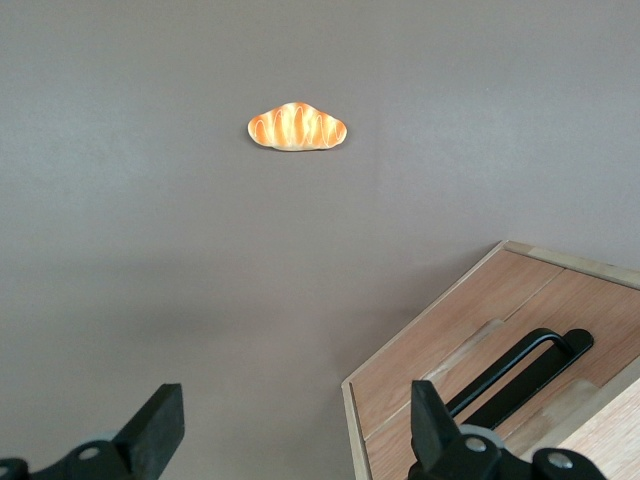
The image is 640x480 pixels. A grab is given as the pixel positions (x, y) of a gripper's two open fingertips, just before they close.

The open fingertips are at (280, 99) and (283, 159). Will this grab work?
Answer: Yes

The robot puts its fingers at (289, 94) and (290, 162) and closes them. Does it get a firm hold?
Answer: Yes

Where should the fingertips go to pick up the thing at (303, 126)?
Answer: [[297, 97], [299, 158]]

